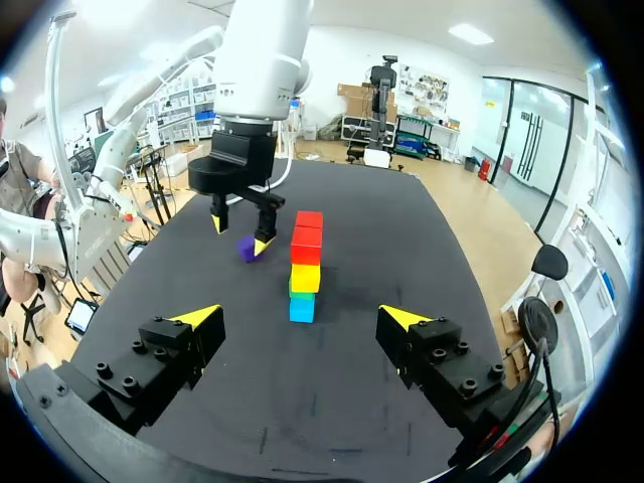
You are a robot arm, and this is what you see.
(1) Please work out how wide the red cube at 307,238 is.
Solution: 0.030 m, roughly.
